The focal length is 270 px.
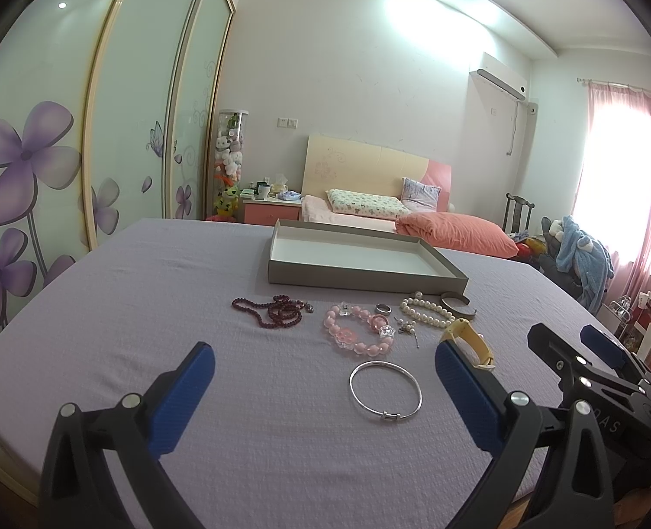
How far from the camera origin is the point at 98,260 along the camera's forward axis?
0.33 m

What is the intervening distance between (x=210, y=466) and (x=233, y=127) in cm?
224.2

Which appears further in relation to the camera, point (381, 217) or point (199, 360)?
point (381, 217)

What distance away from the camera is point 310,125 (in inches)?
83.66

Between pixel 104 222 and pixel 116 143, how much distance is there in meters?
0.34

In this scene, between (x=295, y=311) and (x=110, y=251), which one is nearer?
(x=295, y=311)

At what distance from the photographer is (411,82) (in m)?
2.04

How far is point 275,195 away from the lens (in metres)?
2.14

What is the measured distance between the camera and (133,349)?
0.667ft

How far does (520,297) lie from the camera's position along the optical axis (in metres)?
0.46

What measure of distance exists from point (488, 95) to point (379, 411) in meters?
3.35

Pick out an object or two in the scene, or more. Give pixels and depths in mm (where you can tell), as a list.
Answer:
- empty grey tray (358,281): 376 mm
- ring (383,308)
- pearl bracelet (427,314)
- yellow watch (468,341): 282 mm
- dark red bead necklace (272,311)
- grey cuff (458,304): 392 mm

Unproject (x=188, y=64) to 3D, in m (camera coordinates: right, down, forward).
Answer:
(-0.866, -1.270, 1.149)

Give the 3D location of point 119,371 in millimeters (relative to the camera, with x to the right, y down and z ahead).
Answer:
(-189, 96, 174)

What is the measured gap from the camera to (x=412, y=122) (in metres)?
2.22

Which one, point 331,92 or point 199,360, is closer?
point 199,360

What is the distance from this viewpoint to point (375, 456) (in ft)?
0.51

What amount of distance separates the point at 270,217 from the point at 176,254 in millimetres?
1727
